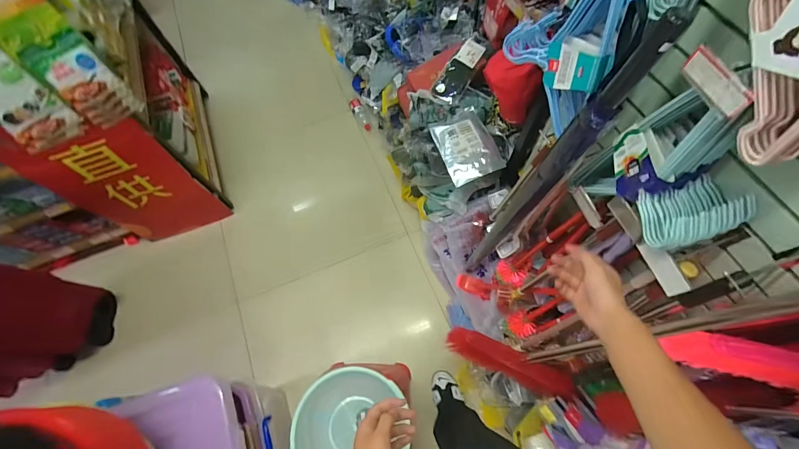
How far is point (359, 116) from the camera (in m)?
1.796
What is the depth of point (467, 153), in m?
1.167
